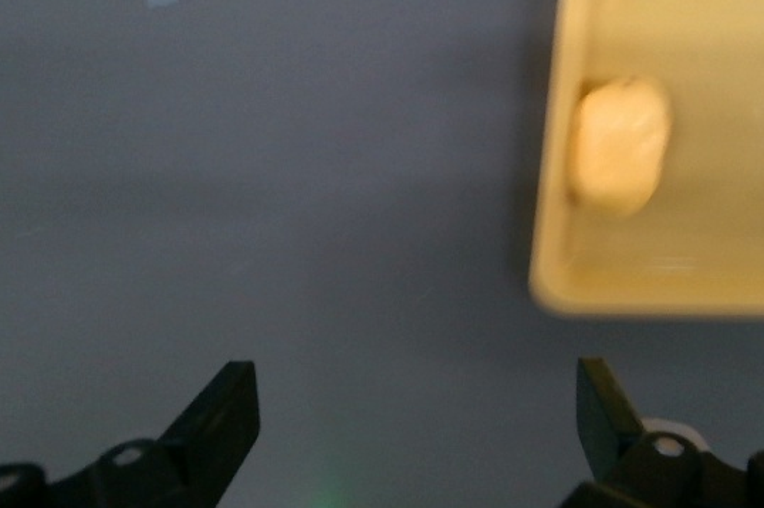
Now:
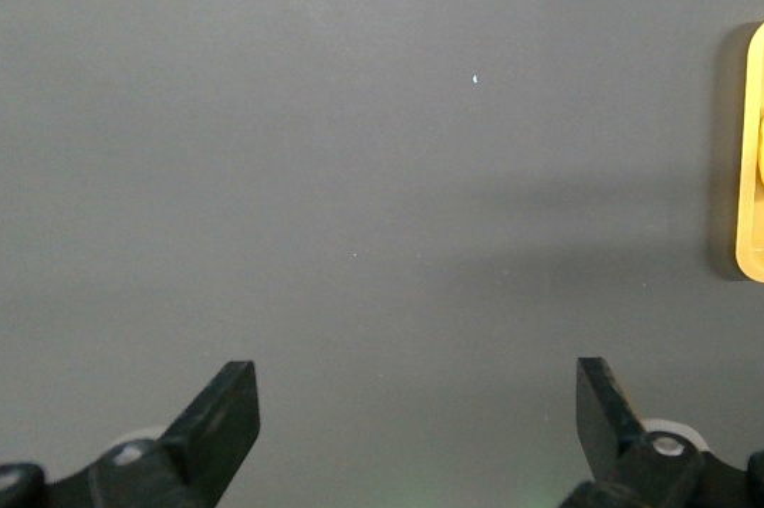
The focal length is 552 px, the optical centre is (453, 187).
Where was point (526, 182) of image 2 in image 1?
[259, 157]
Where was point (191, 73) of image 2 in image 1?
out of view
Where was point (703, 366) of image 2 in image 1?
[504, 388]
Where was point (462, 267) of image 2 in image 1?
[185, 260]
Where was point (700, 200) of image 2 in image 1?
[503, 197]
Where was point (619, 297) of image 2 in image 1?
[397, 307]
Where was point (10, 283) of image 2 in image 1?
out of view
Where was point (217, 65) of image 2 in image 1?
out of view
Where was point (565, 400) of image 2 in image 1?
[337, 415]
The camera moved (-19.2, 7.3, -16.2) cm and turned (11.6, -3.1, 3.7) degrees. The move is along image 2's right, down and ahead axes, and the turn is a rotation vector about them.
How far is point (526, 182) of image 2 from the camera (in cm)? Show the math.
Same point in image 1: (259, 157)
Lens distortion: small
With the camera's turn undone = (259, 157) rotated by (-11.6, 3.1, -3.7) degrees = (292, 281)
Disparity in x = 292 - 526 = -234 px
Pixels from centre = 292 - 453 = -161 px
Depth = (focal length * move right - pixels from centre * move ahead) / disparity = (552 * (-19.2) - (-161) * (-16.2)) / (-234) = (-10598.4 - 2608.2) / (-234) = -13206.6 / (-234) = 56.4 cm
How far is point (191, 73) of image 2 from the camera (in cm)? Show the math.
Same point in image 1: out of view, so can't triangulate
Estimated depth ~ 54.3 cm
